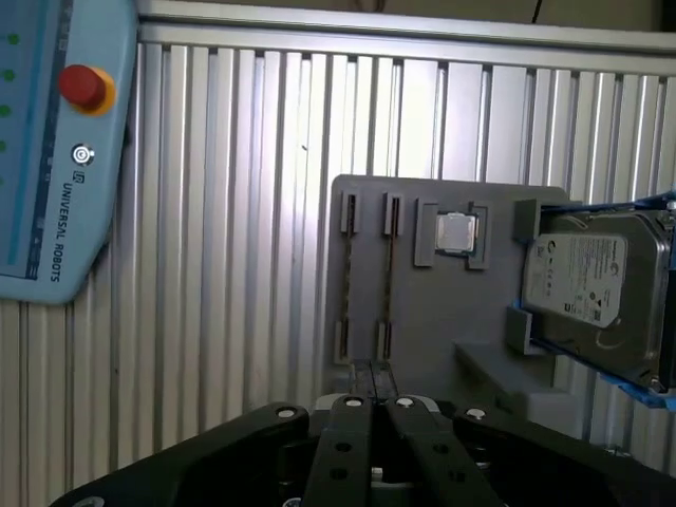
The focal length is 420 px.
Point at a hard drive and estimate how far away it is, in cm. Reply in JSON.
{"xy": [597, 266], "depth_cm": 27.0}
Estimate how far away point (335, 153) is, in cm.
36.3
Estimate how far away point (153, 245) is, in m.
0.364
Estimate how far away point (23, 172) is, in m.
0.328
